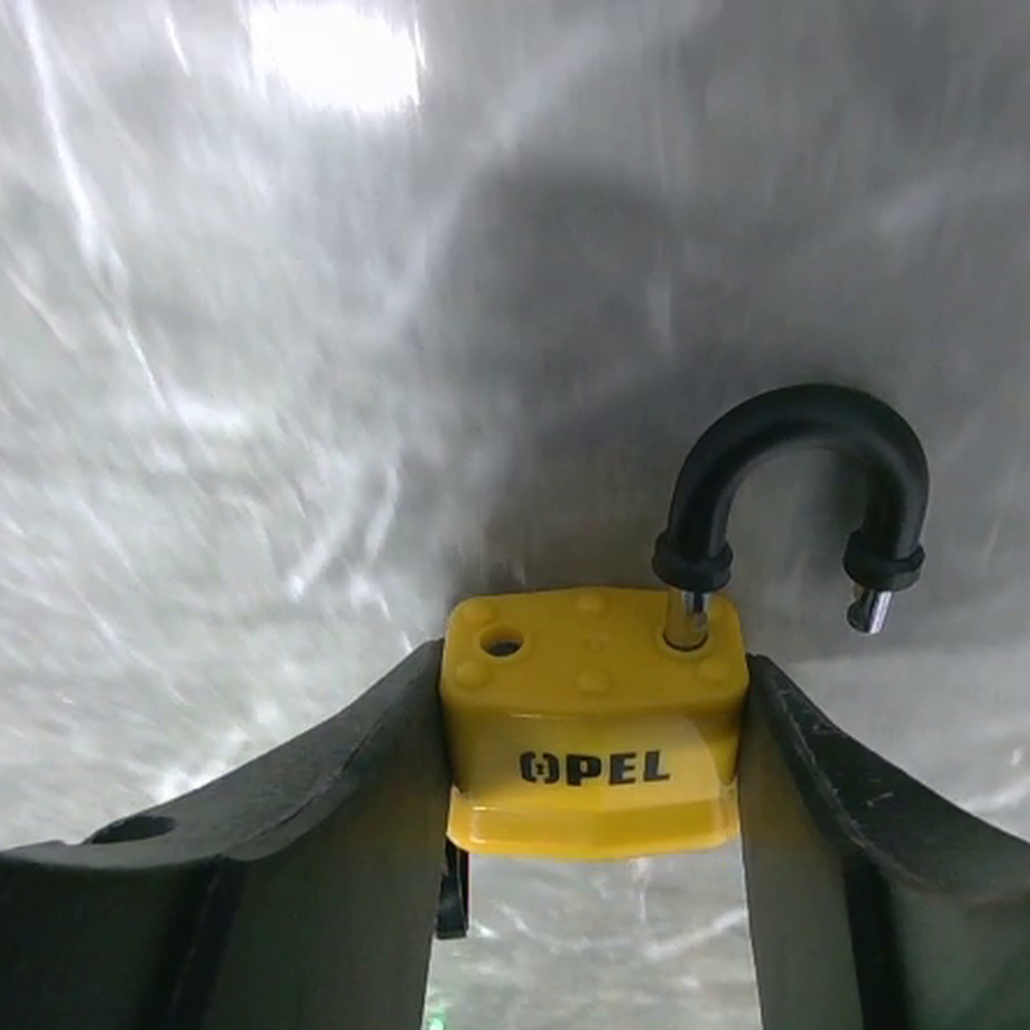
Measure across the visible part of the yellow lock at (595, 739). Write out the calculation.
Actual size ≈ 4.1 cm
Edges: (595, 590), (595, 857)
Size in pixels = 857 - 590 = 267 px
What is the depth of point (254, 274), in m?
0.108
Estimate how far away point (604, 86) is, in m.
0.091
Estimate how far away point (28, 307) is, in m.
0.114
